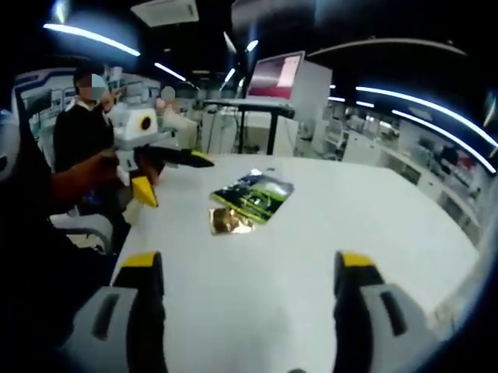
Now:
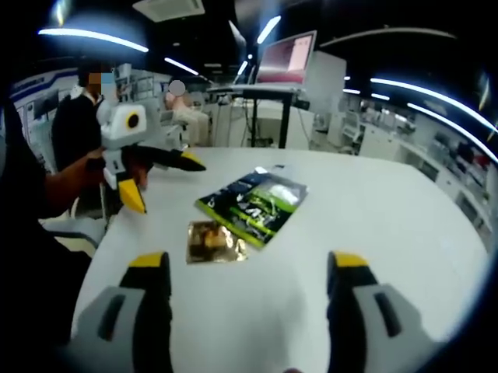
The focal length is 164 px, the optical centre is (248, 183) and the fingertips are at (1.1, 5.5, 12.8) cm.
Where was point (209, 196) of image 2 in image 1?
[219, 190]
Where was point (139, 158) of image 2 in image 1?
[149, 157]
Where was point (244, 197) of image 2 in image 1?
[247, 191]
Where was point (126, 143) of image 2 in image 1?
[139, 143]
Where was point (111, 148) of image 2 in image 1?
[124, 148]
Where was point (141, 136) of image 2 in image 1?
[153, 137]
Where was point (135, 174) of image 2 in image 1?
[146, 172]
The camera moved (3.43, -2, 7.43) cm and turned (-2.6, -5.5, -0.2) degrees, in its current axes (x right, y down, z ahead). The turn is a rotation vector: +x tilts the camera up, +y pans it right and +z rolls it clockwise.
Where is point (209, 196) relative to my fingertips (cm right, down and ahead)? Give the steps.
Match in image 1: (219, 190)
Lens distortion: small
Without the rotation = (219, 190) rotated by (2.6, 5.5, 0.2) degrees = (235, 182)
Parallax in x = 235 - 209 = 26 px
Pixels from centre = 235 - 248 = -13 px
Depth = (focal length * move right - pixels from centre * move ahead) / parallax = (164 * 3.43 - (-13) * 7.43) / 26 = (562.52 - (-96.59)) / 26 = 659.11 / 26 = 25.4 cm
Right of the camera = (x - centre x) * depth / focal length = (209 - 248) * 25.4 / 164 = -6.0 cm
Down from the camera = (y - centre y) * depth / focal length = (196 - 183) * 25.4 / 164 = 2.0 cm
Offset = (right, down, depth) - fingertips = (-6.0, 2.0, 25.4) - (1.1, 5.5, 12.8) = (-7.1, -3.5, 12.6) cm
Between the fingers? no
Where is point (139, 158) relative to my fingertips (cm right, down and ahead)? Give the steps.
Match in image 1: (149, 157)
Lens distortion: too large to triangulate
Depth by eye: about 22.2 cm
Right of the camera: about -17.7 cm
Down from the camera: about -4.2 cm
Offset = (right, down, depth) - fingertips = (-17.7, -4.2, 22.2) - (1.1, 5.5, 12.8) = (-18.8, -9.7, 9.4) cm
Between the fingers? no
